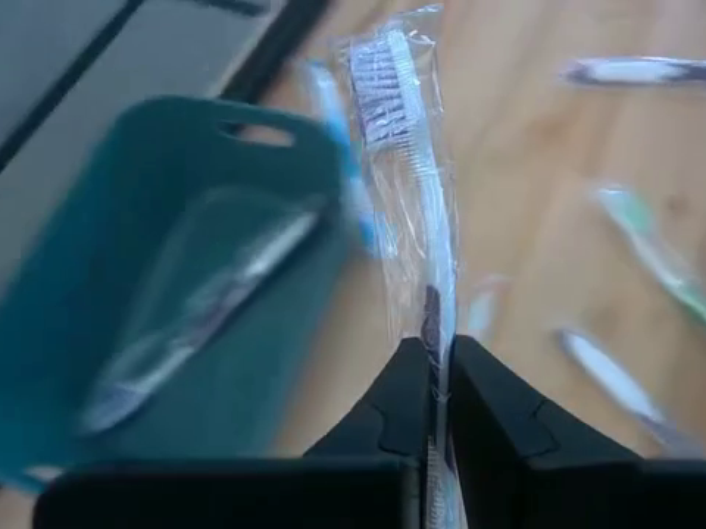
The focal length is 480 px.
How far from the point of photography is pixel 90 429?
27.4 centimetres

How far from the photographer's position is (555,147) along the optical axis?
30.9cm

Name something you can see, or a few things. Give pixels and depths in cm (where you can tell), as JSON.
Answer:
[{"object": "teal bin", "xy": [103, 325], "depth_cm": 29.6}, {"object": "wrapped toothbrush", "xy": [411, 191]}]

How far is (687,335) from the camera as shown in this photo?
0.801 feet

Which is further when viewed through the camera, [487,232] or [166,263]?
[166,263]

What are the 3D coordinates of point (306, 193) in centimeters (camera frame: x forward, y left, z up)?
(30.3, 2.8, 4.5)

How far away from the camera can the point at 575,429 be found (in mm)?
62

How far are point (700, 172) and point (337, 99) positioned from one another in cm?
25.2

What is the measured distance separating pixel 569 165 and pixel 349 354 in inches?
7.41

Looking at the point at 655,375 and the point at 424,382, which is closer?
the point at 424,382

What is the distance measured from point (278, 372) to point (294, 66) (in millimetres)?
240

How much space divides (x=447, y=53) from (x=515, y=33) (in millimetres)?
55

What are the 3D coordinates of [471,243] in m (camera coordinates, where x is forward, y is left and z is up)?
(0.293, -0.075, 0.013)

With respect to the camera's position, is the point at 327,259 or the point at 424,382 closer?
the point at 424,382

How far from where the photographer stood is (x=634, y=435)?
0.231m

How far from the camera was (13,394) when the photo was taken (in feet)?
0.827

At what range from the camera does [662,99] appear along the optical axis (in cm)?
30.7

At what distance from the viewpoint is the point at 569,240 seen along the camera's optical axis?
28.1 cm
